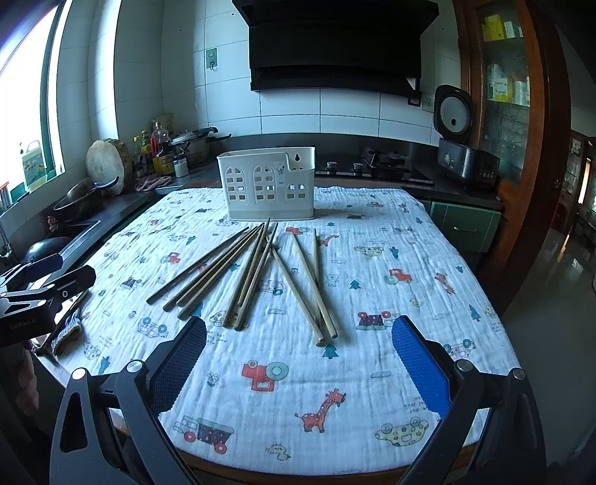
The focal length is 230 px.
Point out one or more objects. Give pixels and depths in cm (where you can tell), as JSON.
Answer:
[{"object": "table", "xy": [224, 466]}, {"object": "white slotted utensil holder", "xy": [266, 185], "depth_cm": 43.4}, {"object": "rice cooker", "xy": [462, 149], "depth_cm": 72.6}, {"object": "stove", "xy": [373, 168], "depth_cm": 91.8}]

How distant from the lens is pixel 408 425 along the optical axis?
14.5 cm

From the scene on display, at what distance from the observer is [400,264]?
0.340m

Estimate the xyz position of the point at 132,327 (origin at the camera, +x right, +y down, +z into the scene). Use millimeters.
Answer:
(-222, 99, 239)

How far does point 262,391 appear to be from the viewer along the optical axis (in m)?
0.187

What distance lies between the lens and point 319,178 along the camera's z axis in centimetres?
75.3

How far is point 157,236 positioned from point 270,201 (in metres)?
0.265

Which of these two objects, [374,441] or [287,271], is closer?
[374,441]

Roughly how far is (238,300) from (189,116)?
4.451 feet

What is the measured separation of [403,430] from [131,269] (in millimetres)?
466

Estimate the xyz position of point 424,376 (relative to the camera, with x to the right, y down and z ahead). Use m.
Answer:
(0.050, 0.048, 0.071)

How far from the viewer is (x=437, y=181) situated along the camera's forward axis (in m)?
0.837

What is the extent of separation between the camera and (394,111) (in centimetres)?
100.7

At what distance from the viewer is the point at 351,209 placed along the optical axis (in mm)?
515

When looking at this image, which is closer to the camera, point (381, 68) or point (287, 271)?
point (287, 271)

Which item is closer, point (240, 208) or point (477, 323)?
point (477, 323)

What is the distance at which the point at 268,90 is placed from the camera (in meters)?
1.017

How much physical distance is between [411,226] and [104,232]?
0.922 metres
